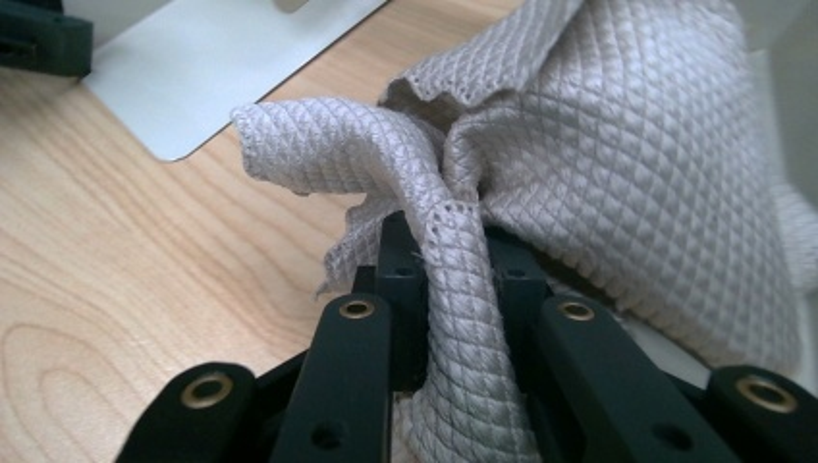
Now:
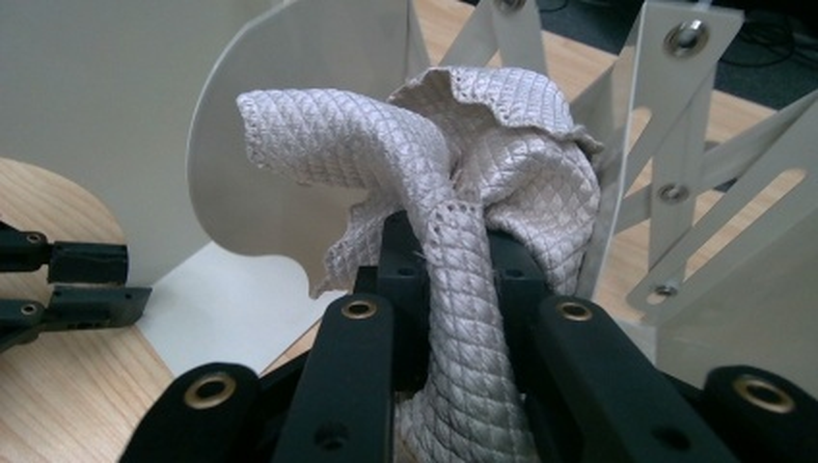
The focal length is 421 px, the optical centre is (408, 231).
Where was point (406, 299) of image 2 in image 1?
moved
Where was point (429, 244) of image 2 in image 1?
moved
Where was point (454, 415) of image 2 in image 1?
moved
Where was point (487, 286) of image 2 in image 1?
moved
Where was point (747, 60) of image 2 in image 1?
out of view
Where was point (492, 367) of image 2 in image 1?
moved
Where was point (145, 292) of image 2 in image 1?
[83, 28]
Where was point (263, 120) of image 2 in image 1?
moved
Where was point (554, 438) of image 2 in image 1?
on the gripper
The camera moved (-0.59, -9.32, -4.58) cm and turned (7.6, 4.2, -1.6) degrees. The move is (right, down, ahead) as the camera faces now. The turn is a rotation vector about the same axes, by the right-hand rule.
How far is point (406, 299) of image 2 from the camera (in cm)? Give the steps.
Same point in image 1: it moved, so can't triangulate
Depth: about 7.9 cm
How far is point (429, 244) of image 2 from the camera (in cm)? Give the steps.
Same point in image 1: it moved, so can't triangulate
Depth: about 8.1 cm
